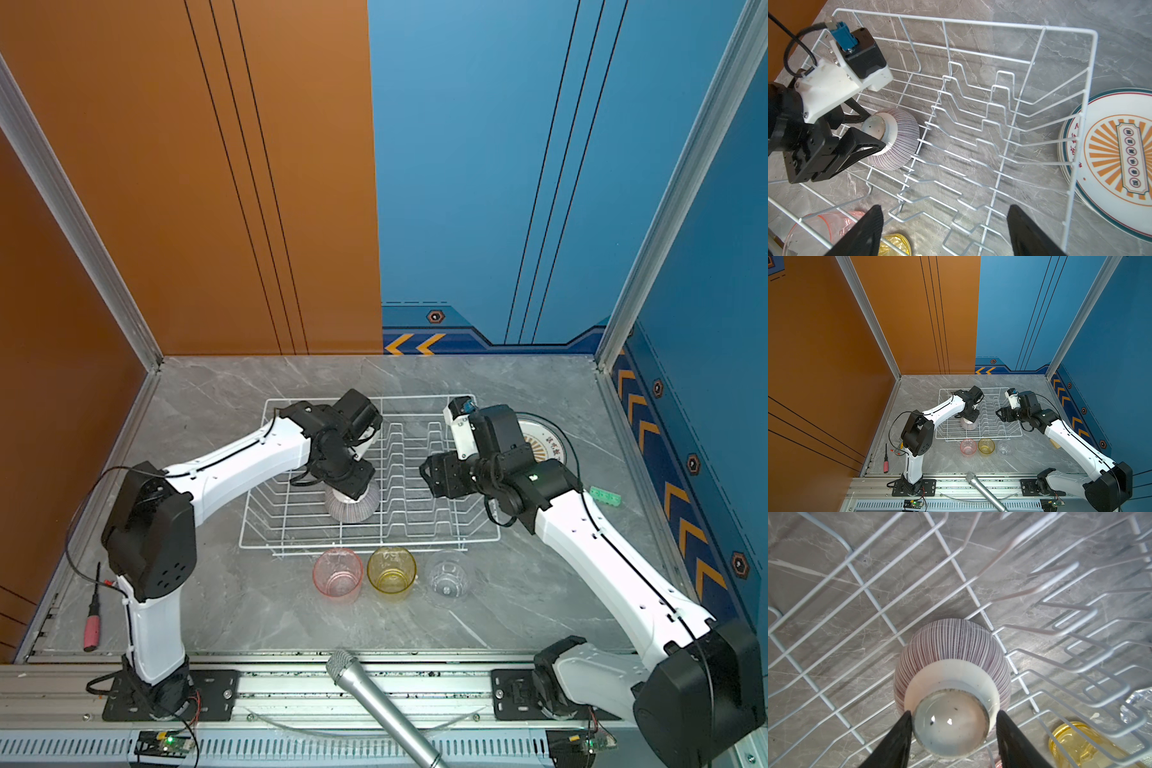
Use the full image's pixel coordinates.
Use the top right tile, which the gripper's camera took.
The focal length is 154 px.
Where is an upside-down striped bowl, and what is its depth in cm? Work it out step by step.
Location: (899, 140)
Edge pixels: (885, 109), (899, 168)
Apparent size = √((899 - 885)² + (168 - 109)²) = 61 px
Physical size ≈ 10.1 cm
Distance = focal length · physical size / apparent size = 154 · 10.1 / 61 = 25.5 cm
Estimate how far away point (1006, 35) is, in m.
0.340
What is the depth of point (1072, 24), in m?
0.312
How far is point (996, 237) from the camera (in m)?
0.239
